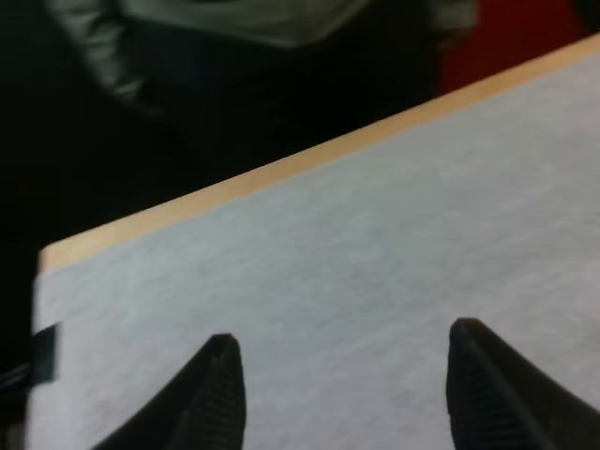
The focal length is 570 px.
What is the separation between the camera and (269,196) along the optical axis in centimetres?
59.3

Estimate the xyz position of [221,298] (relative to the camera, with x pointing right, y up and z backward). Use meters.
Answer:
(-0.081, -0.057, -0.512)

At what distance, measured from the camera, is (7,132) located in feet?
3.49

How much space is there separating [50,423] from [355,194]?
335mm

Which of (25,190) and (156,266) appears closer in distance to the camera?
(156,266)

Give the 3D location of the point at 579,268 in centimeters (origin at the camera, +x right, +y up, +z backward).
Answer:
(21.2, -2.6, -45.6)

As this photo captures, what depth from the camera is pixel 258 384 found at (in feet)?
1.46

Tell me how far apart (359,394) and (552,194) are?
0.25m

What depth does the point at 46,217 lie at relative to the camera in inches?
47.20

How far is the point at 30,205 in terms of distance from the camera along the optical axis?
1172mm

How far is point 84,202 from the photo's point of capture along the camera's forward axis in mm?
1191

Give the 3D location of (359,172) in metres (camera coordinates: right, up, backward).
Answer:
(0.049, 0.064, -0.588)

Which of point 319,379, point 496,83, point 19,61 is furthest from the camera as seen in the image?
point 19,61

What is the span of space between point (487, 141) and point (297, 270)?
0.780 ft

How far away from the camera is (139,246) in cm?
58.5

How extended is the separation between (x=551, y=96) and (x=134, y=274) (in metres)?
0.47

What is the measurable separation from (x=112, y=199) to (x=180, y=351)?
79.4cm

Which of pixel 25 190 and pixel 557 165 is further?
pixel 25 190

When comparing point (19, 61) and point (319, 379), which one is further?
point (19, 61)

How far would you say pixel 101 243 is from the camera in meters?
0.60

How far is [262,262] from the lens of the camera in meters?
0.53

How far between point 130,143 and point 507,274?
851mm

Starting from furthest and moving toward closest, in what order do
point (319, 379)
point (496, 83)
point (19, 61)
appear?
point (19, 61) > point (496, 83) > point (319, 379)
